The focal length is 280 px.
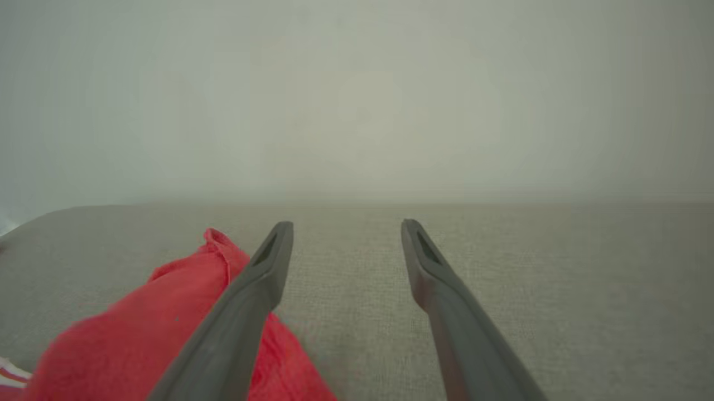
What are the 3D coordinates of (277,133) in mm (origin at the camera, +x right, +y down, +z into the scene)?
(-138, -152, 461)

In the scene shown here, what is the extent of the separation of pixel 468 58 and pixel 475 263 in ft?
0.912

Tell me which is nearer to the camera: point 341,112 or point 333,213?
point 333,213

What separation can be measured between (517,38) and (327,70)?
0.806ft

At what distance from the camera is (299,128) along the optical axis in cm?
44.9

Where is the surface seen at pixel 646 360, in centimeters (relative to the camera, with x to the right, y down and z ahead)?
(16.0, 7.7, 14.2)

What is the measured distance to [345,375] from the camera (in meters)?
0.162

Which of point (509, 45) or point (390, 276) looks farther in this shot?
point (509, 45)

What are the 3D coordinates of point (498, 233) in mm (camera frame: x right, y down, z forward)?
(126, 10, 244)

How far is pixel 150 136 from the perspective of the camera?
51.6 cm

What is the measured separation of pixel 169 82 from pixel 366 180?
36.9cm

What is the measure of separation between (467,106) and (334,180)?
0.242 metres

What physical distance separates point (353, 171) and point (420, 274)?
1.331ft

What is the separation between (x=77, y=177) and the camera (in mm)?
632

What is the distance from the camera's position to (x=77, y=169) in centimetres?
61.3

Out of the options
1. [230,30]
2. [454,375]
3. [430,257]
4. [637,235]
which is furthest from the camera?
[230,30]

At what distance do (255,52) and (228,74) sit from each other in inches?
2.42

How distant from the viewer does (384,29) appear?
0.342 meters

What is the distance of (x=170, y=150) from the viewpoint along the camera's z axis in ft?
1.722

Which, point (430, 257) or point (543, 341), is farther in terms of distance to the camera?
point (543, 341)

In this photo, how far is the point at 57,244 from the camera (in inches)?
14.39

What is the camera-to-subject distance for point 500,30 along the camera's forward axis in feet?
1.045

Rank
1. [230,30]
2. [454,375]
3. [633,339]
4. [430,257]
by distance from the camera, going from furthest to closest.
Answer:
[230,30] → [633,339] → [430,257] → [454,375]
